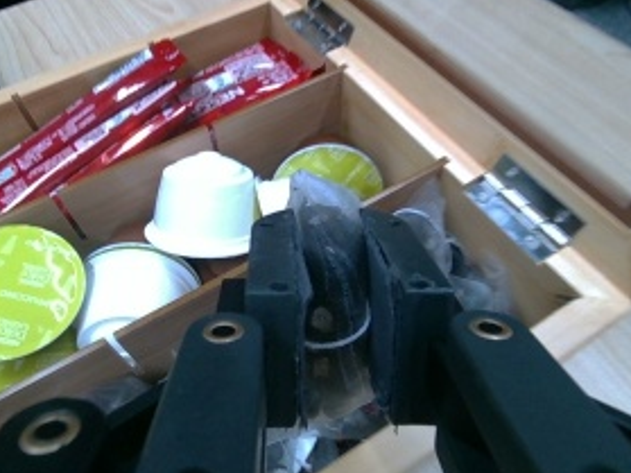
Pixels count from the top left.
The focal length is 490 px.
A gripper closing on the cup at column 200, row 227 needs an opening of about 0.039 metres.
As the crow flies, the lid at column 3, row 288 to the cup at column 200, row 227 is 0.073 metres.
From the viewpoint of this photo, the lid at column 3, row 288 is 0.174 metres away.
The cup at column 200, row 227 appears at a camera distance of 0.191 metres.
